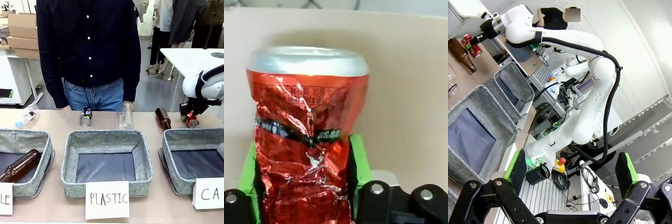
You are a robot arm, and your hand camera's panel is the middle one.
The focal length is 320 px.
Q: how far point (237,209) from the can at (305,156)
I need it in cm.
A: Estimated: 3.4 cm.
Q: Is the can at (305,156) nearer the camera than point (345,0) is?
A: Yes
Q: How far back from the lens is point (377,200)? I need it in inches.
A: About 4.1 in.
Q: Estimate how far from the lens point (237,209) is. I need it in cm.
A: Its depth is about 9.7 cm.
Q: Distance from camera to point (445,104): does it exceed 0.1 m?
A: Yes
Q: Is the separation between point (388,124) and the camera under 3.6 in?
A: No
